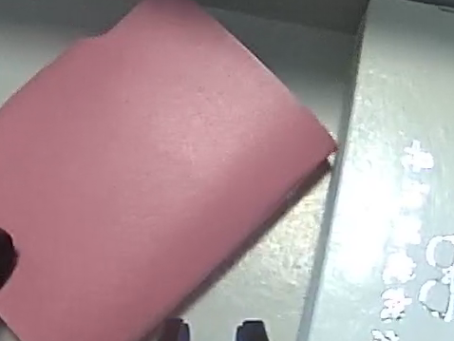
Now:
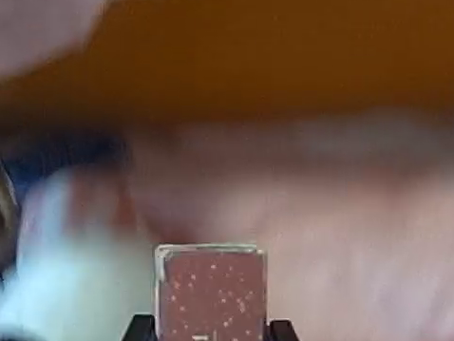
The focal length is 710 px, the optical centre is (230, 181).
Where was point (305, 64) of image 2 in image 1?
out of view
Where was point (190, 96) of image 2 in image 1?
out of view
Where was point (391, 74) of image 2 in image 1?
out of view
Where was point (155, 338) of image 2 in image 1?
on the gripper
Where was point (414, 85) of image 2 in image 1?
out of view
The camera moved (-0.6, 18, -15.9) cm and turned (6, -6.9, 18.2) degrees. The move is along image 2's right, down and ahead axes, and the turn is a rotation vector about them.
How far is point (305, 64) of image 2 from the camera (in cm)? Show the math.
Same point in image 1: out of view, so can't triangulate
Depth ≈ 27.2 cm
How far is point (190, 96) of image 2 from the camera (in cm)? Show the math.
Same point in image 1: out of view, so can't triangulate
Depth ≈ 29.7 cm
